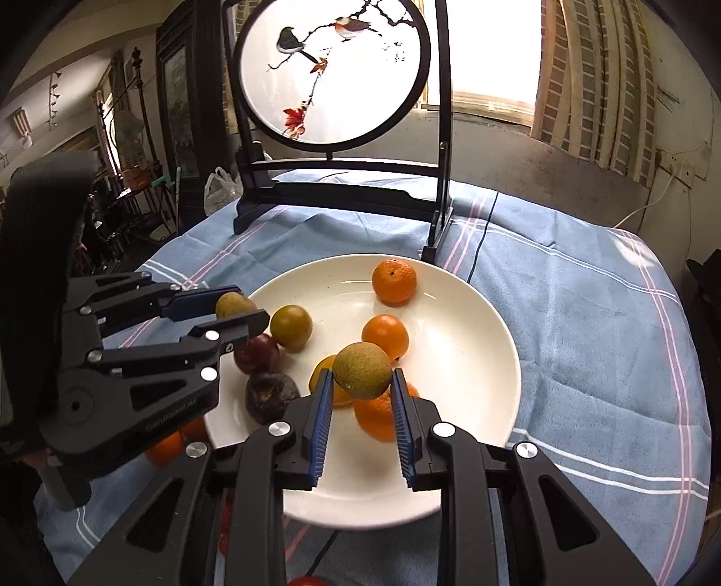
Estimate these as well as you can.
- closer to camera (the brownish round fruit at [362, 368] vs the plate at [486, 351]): the brownish round fruit
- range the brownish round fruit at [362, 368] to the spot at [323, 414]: 1.1 inches
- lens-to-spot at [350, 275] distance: 11.6 inches
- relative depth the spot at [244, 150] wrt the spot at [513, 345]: 8.1 inches
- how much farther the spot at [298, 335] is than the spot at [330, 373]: 4.4 inches
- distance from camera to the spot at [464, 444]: 2.6 inches
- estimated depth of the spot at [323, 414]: 3.5 inches
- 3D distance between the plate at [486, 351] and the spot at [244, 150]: 18.9 inches
